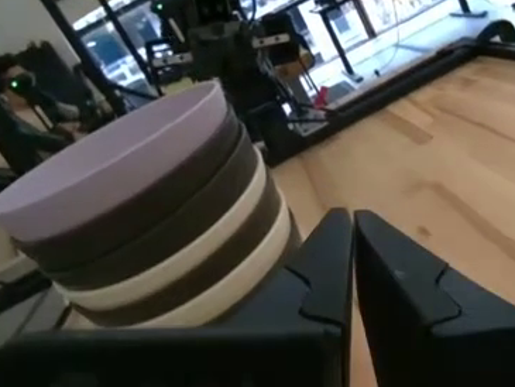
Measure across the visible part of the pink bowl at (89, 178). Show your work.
Physical size ≈ 12.8 cm
Edge pixels: (4, 227), (224, 100)
Size in pixels = √((224 - 4)² + (227 - 100)²) = 254 px
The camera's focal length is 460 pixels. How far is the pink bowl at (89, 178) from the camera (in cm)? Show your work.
Depth = focal length · physical size / size in pixels = 460 · 12.8 / 254 = 23.2 cm
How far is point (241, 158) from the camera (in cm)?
27.3
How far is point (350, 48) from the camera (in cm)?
441.2
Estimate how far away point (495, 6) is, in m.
4.324
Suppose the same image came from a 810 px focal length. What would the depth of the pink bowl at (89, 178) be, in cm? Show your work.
Depth = focal length · physical size / size in pixels = 810 · 12.8 / 254 = 40.8 cm
